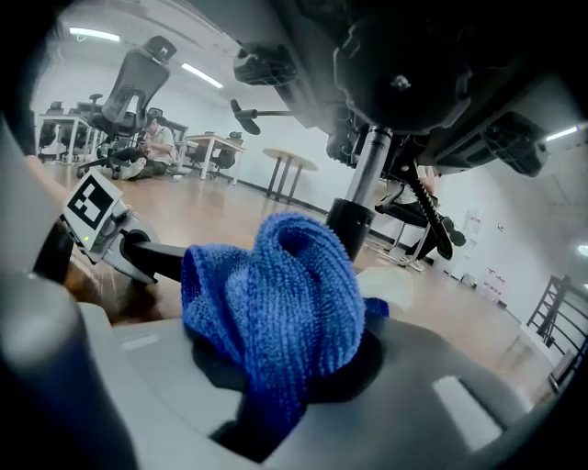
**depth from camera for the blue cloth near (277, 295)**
The depth is 5.3 centimetres.

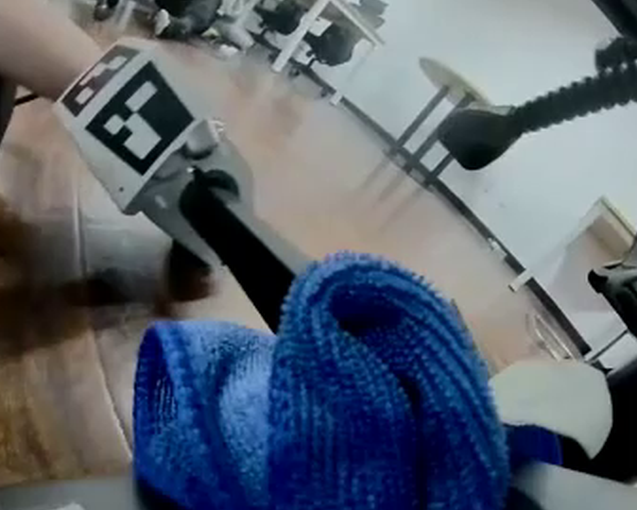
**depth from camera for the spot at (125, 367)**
The depth is 19.9 centimetres.

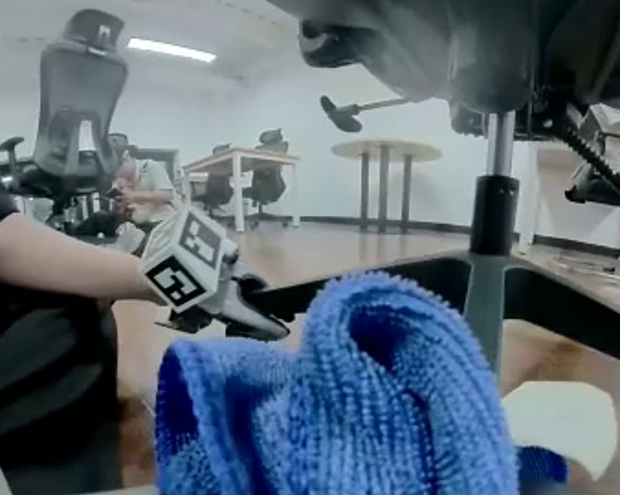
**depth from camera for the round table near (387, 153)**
The depth is 245.9 centimetres.

